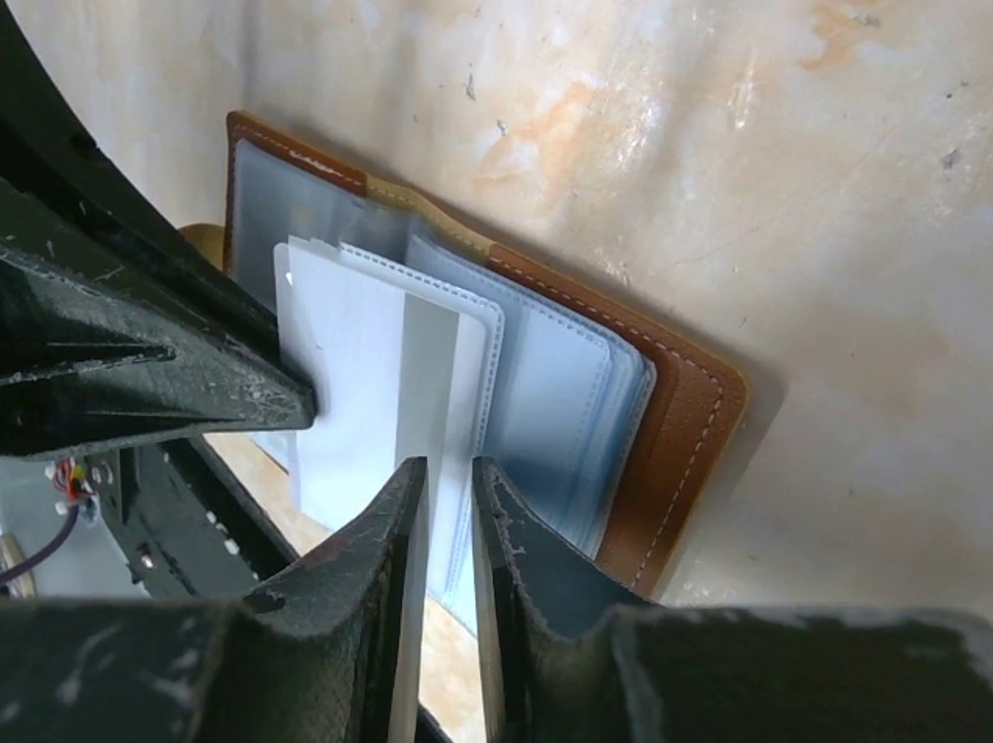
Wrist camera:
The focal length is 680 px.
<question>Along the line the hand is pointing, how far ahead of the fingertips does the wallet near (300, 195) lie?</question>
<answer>2.5 in</answer>
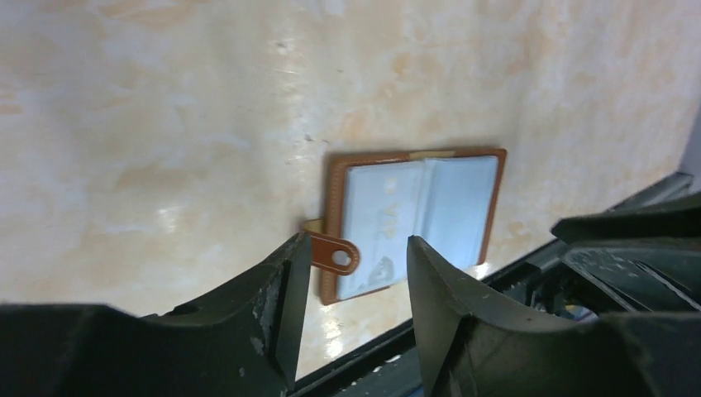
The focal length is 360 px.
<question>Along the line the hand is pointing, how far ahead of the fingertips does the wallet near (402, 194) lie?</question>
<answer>3.0 in</answer>
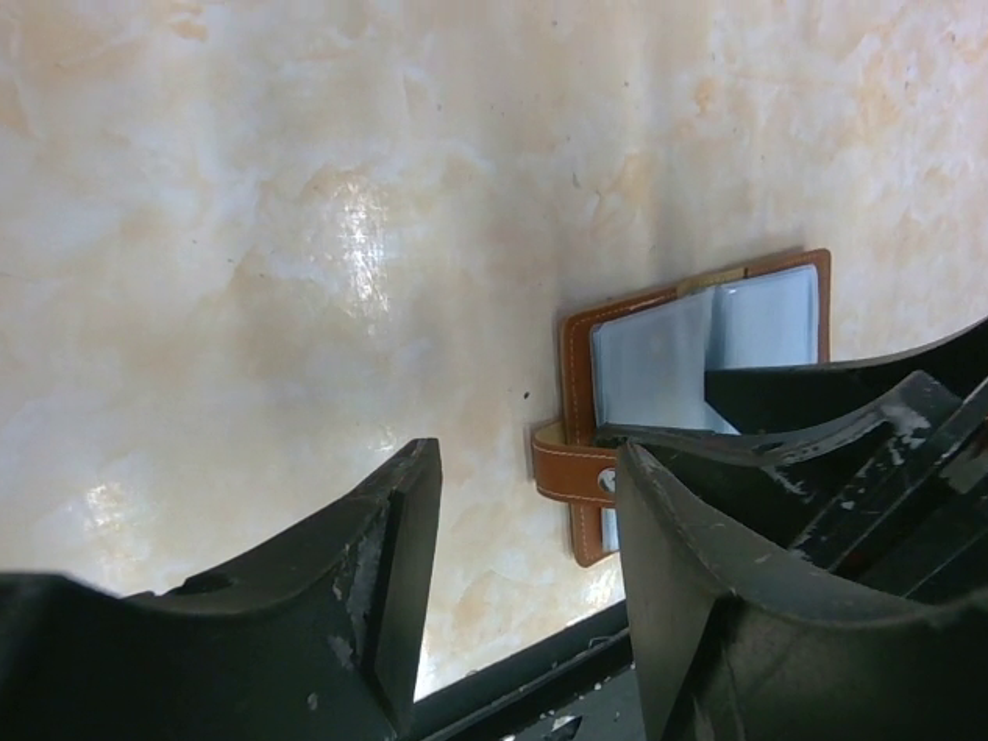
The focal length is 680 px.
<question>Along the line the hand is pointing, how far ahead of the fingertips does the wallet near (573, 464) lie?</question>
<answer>1.8 in</answer>
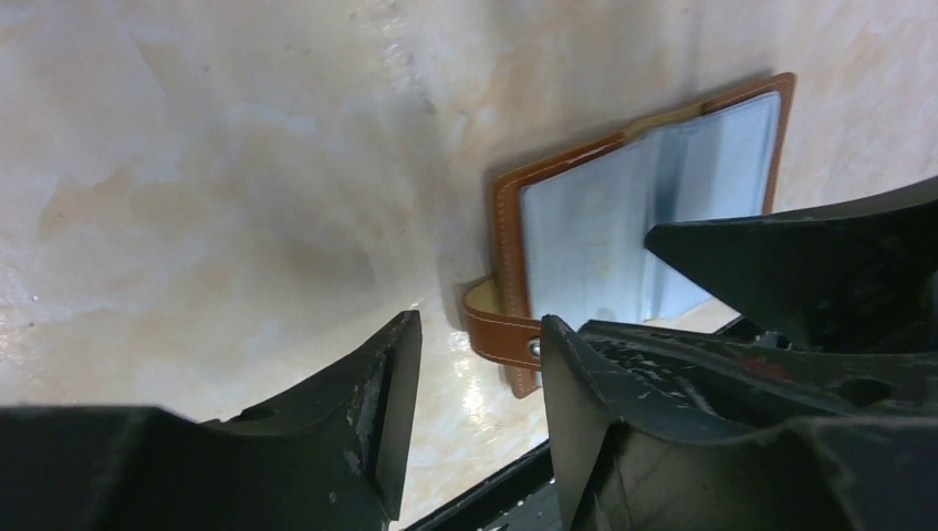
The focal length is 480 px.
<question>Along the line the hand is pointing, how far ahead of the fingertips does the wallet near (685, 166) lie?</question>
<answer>3.0 in</answer>
